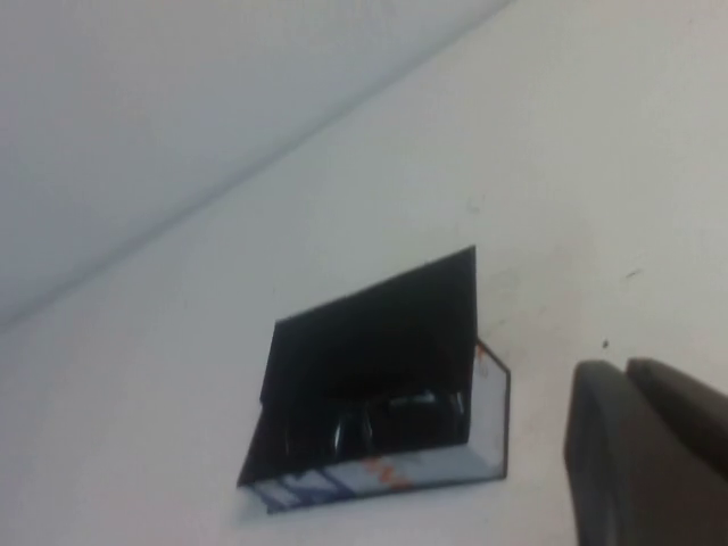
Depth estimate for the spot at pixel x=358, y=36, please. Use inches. approx. 27.0 in
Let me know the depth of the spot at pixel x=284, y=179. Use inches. approx. 28.7 in
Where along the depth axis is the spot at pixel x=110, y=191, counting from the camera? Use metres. approx. 0.813 m
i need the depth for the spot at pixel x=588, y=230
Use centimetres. approx. 40.9 cm
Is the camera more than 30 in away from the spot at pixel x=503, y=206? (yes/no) no
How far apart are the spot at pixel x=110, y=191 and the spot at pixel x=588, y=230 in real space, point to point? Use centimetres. approx. 59.3 cm
